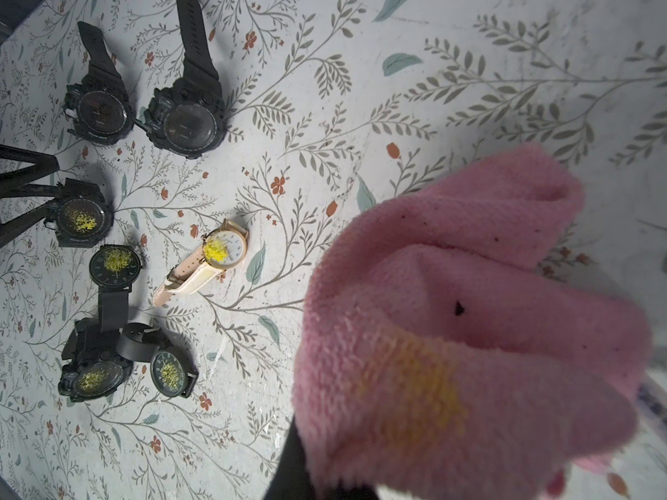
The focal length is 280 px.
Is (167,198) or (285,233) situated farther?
(167,198)

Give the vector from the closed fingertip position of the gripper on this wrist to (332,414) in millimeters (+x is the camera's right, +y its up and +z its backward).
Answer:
(2, 13, 30)

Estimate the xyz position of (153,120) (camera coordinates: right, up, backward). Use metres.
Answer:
(-0.127, 0.085, -0.192)

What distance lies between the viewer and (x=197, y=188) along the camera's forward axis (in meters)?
0.245

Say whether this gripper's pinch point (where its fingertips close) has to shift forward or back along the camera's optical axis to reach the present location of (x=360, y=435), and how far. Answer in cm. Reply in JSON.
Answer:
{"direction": "back", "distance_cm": 3.2}

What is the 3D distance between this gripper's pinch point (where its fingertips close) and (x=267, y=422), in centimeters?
14.0

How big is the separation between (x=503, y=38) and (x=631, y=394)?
0.520ft

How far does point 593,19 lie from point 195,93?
8.89 inches

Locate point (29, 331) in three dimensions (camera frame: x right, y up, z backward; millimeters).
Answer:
(-464, -115, -412)

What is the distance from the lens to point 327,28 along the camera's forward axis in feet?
0.618

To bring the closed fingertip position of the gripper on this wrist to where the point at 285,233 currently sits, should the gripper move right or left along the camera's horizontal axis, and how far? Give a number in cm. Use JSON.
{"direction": "left", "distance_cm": 3.3}

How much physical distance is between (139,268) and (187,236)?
7.0 cm

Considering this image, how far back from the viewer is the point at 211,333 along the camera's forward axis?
0.235 metres

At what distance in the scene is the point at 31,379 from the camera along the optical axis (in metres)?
0.404

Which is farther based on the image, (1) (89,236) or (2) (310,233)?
(1) (89,236)

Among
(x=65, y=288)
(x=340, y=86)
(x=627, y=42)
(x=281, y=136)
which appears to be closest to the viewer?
(x=627, y=42)

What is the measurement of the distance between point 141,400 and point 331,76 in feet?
1.079

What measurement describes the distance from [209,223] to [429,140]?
7.19 inches

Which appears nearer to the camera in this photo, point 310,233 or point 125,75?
point 310,233

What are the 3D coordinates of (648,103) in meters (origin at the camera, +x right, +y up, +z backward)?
(0.131, 0.057, -0.121)

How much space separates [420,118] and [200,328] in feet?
0.746

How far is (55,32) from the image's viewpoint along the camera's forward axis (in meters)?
0.383

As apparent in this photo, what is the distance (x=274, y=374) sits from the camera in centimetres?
20.6

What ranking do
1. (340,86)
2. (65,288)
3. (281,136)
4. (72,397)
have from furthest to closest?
(65,288) → (72,397) → (281,136) → (340,86)

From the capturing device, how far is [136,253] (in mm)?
274

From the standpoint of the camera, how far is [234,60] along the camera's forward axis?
0.743 ft

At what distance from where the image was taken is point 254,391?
0.702 ft
